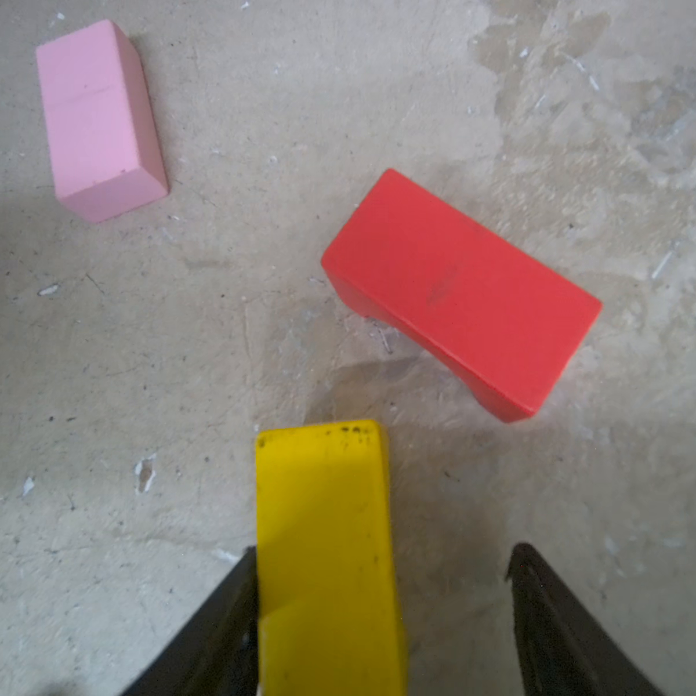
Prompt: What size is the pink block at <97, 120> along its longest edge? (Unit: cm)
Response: 6.2 cm.

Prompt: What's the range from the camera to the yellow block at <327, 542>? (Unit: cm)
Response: 8.2 cm.

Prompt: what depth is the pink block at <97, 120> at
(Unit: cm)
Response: 12.8 cm.

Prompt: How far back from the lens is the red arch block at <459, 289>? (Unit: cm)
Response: 9.0 cm.

